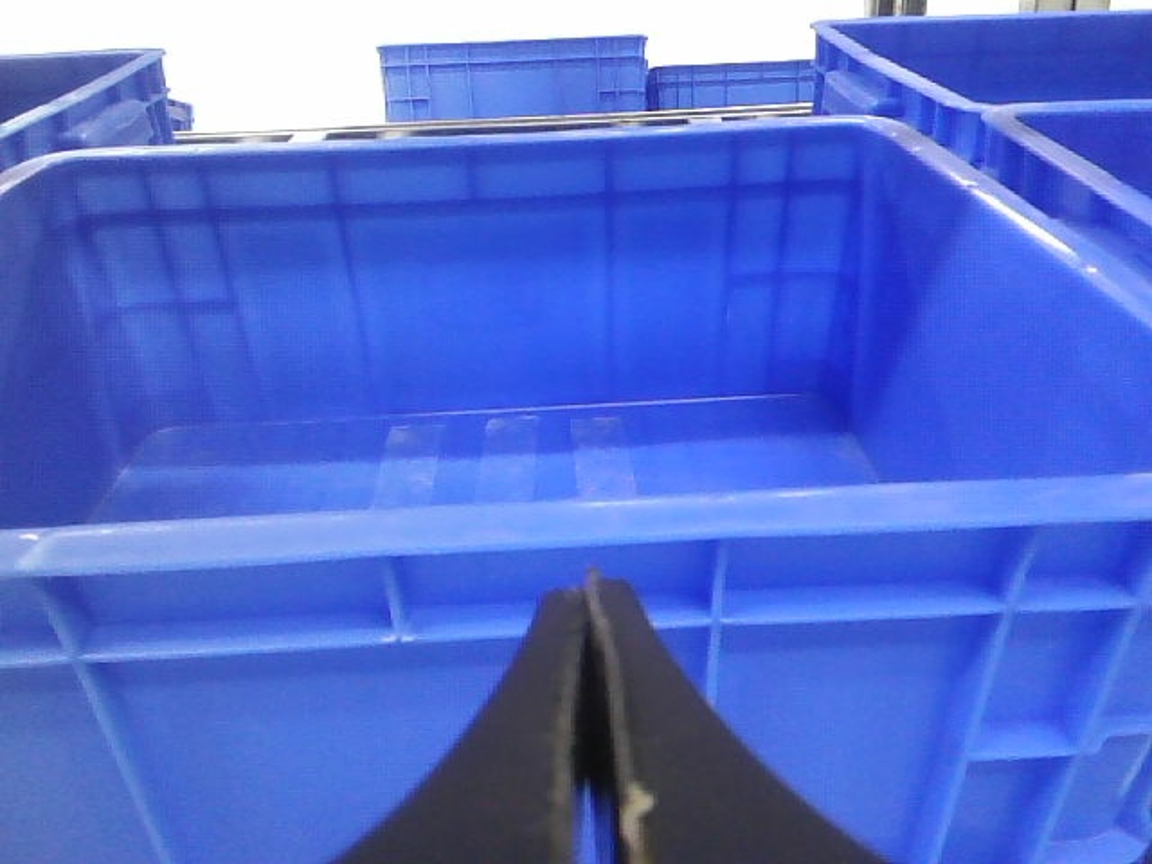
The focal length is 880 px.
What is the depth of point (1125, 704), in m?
0.213
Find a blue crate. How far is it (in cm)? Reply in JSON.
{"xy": [542, 76], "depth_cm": 139.0}
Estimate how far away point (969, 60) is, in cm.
73.3
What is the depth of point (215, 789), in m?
0.217
